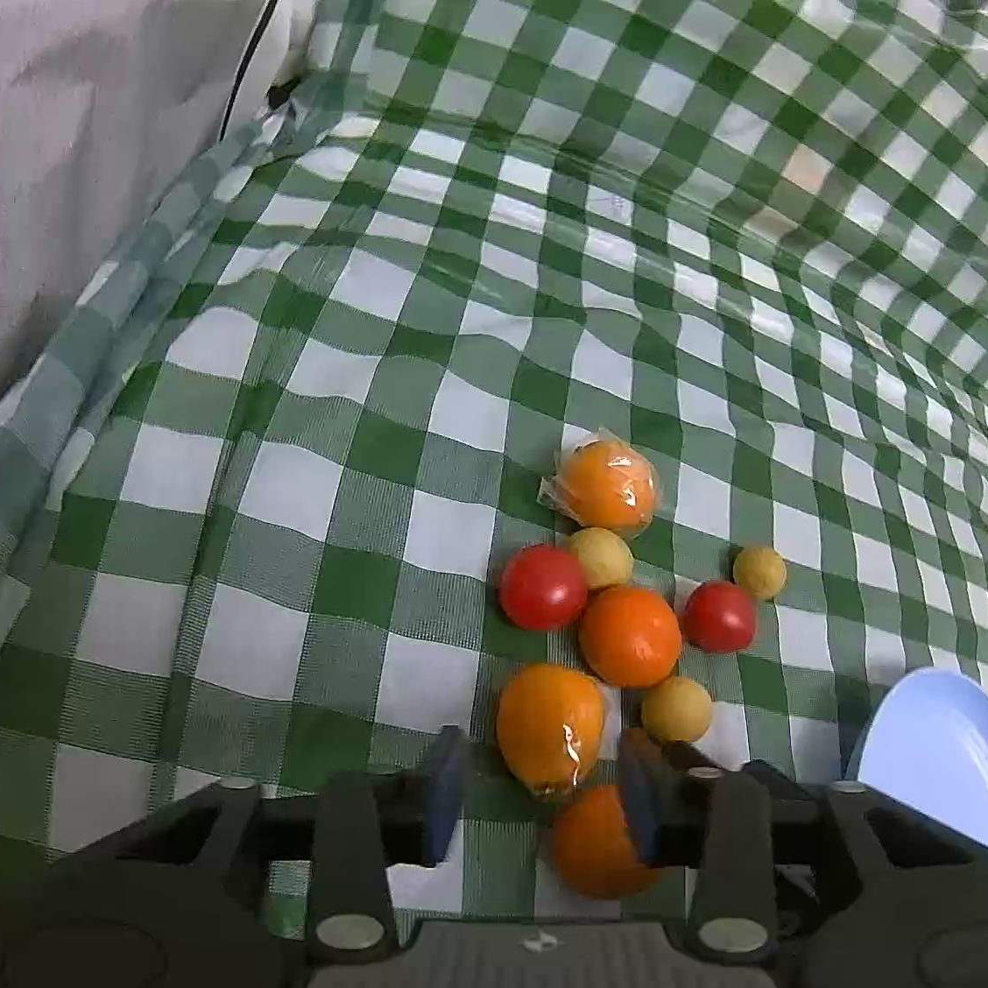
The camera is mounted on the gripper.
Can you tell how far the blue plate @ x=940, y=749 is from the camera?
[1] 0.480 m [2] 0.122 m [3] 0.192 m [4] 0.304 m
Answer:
4
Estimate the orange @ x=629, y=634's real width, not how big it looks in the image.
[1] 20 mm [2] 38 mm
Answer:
2
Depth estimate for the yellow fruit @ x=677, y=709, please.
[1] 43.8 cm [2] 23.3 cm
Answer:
2
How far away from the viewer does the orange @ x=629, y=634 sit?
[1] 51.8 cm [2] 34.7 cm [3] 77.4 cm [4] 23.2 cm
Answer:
4
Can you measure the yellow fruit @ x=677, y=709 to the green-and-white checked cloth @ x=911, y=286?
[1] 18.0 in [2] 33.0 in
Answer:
1
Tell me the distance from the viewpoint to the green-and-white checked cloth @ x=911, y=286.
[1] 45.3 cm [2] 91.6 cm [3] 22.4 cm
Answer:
1
